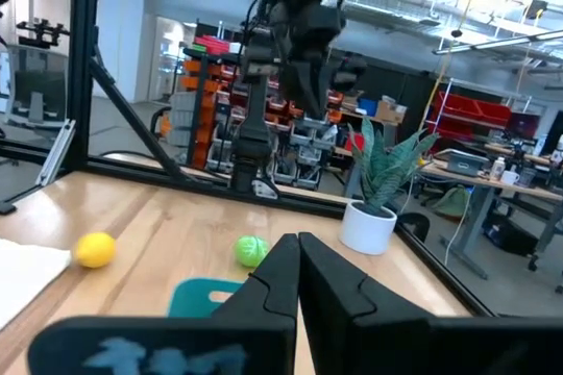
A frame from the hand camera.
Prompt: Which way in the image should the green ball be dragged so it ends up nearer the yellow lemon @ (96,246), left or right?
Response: left

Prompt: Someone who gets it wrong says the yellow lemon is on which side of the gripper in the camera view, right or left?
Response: right

